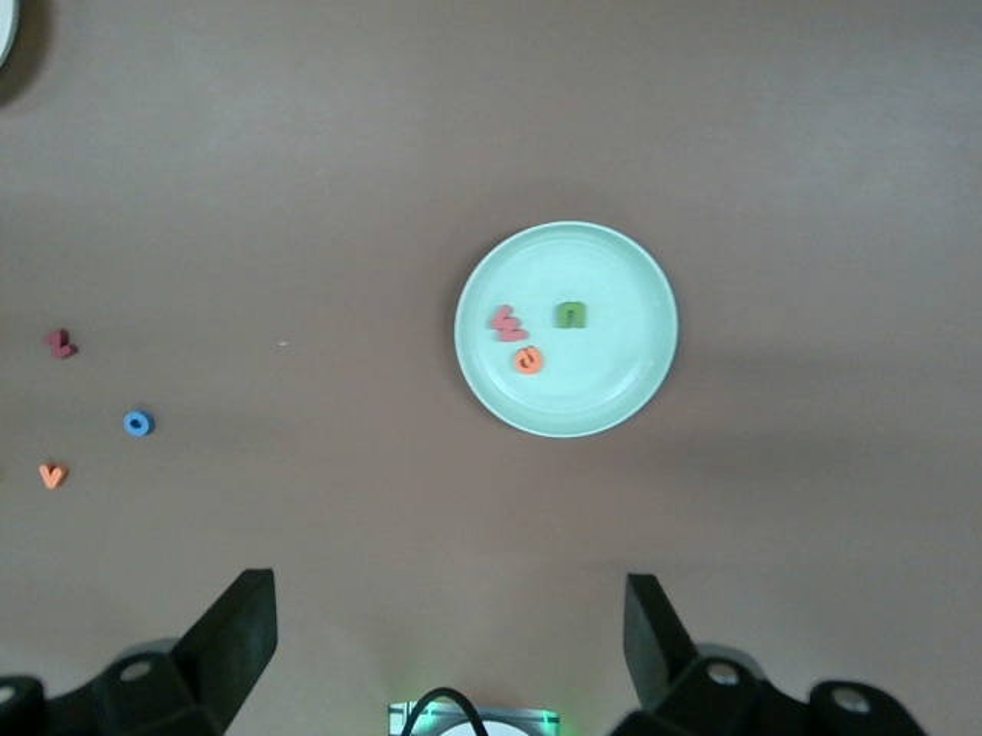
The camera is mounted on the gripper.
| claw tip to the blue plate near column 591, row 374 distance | 41.7 centimeters |
